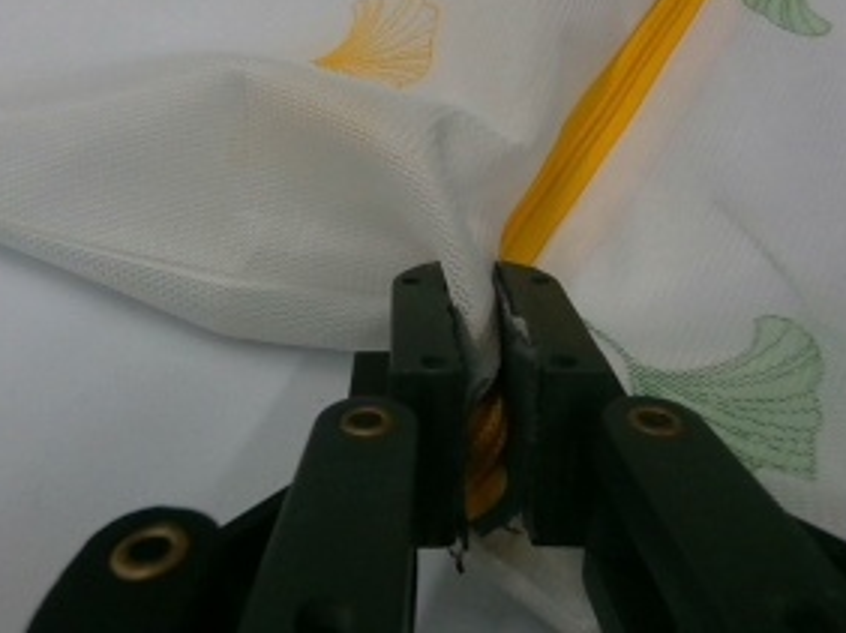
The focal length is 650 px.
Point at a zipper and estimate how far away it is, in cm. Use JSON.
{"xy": [622, 94], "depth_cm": 15.1}
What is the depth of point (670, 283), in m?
0.120
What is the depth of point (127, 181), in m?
0.119
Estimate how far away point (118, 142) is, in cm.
12.1
